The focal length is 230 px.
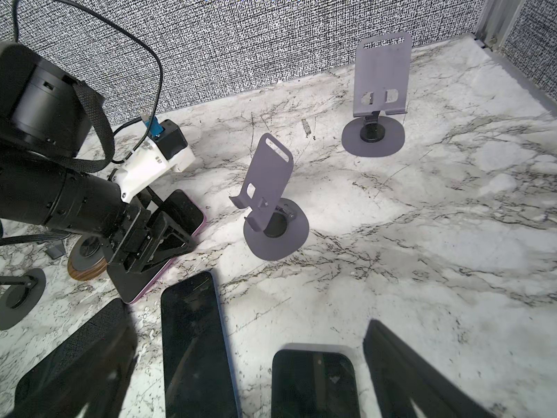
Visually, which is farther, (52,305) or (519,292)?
(52,305)

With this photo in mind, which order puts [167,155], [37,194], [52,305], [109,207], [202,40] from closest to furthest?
[37,194]
[109,207]
[167,155]
[52,305]
[202,40]

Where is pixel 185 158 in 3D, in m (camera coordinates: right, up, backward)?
(-0.107, 0.054, -0.253)

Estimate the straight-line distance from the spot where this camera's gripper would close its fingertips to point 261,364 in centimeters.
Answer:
16.7

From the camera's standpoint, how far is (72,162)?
174 millimetres

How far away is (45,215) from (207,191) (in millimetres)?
223

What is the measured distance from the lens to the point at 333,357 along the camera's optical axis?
0.735ft

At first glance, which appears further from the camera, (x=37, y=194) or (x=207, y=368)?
(x=207, y=368)

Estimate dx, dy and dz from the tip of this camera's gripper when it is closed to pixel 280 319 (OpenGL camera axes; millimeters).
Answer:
(11, -61, -157)

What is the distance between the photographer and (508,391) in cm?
20.0

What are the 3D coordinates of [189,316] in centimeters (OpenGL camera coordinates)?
(-10.4, -11.5, -26.1)

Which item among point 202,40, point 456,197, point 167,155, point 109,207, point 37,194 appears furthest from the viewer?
point 202,40

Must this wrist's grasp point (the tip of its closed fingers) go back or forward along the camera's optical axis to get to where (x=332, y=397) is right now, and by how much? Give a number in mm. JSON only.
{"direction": "forward", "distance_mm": 113}

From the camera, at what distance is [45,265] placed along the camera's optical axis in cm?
35.9

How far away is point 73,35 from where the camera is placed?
0.422 m

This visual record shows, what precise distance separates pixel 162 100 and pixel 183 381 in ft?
1.746

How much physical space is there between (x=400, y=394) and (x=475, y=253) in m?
0.231

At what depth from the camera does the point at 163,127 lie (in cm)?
24.7

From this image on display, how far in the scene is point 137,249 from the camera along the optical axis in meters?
0.238

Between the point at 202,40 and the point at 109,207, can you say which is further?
the point at 202,40

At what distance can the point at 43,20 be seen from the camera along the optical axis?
40.1 centimetres

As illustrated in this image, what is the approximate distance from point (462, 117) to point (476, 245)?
18.9cm

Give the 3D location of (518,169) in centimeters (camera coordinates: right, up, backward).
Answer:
(27.0, 4.3, -29.8)

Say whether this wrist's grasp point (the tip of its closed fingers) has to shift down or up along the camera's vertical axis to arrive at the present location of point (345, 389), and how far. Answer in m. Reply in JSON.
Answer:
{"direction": "down", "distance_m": 0.095}

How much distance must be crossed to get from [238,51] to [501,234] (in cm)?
47.8

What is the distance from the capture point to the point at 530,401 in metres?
0.196

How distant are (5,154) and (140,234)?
118mm
